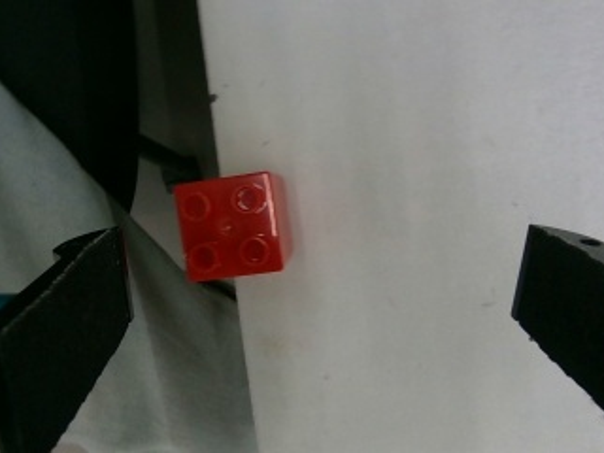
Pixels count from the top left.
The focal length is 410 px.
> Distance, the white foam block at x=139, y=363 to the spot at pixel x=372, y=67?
The camera can't see the white foam block from here.
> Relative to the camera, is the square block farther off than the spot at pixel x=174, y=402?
No.
